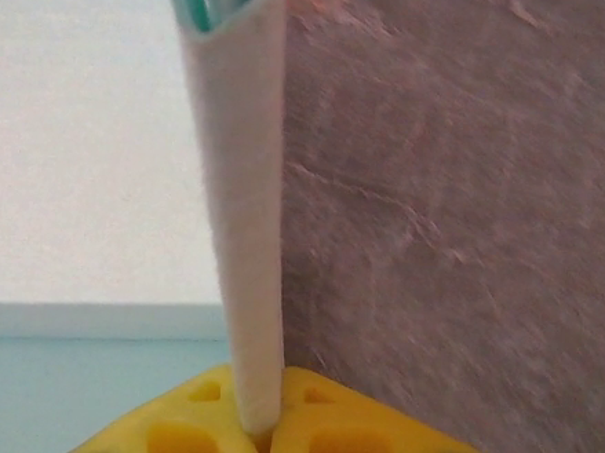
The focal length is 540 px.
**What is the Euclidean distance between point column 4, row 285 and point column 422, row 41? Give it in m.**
0.123

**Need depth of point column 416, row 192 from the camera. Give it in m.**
0.138

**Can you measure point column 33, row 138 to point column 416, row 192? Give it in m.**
0.098

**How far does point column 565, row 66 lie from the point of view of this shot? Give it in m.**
0.144

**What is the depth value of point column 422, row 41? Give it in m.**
0.143

